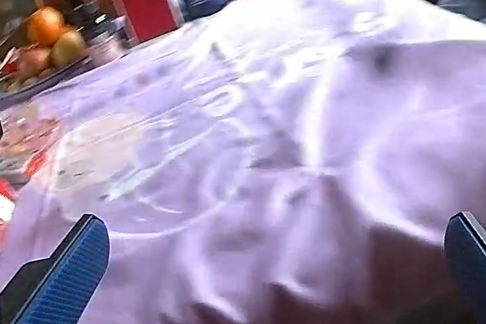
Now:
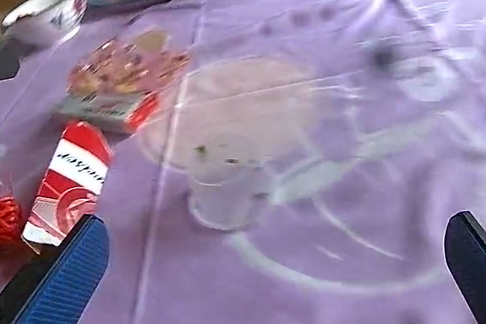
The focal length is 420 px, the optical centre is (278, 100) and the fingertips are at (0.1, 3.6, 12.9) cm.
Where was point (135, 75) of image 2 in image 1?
[25, 139]
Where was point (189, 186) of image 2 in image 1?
[62, 202]
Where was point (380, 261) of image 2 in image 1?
[169, 217]
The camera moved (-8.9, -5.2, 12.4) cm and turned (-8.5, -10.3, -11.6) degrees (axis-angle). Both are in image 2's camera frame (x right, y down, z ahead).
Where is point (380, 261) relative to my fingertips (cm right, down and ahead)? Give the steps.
Match in image 1: (169, 217)
Lens distortion: too large to triangulate
Estimated depth: about 19.5 cm
Right of the camera: about 5.1 cm
Down from the camera: about 8.1 cm
From the fingertips = (right, down, depth) - fingertips = (5.1, 8.1, 19.5) - (0.1, 3.6, 12.9) = (5.0, 4.5, 6.6) cm
Between the fingers? no
